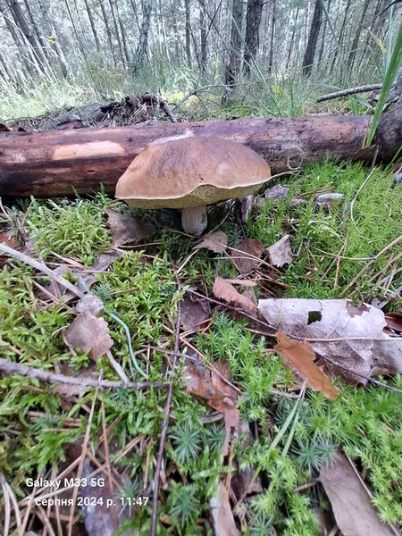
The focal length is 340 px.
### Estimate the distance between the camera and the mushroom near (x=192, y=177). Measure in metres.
The depth is 0.300 meters.

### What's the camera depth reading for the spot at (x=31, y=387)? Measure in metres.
About 0.233 meters.

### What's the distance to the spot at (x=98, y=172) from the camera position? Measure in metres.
The camera is 0.422 meters from the spot at (x=98, y=172).

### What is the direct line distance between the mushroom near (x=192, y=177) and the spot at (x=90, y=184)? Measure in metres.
Just about 0.184 meters.

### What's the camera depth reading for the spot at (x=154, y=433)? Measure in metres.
Looks like 0.224 meters.

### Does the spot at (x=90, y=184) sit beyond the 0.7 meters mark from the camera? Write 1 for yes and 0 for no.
0

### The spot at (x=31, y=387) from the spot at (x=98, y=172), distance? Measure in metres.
approx 0.276 meters

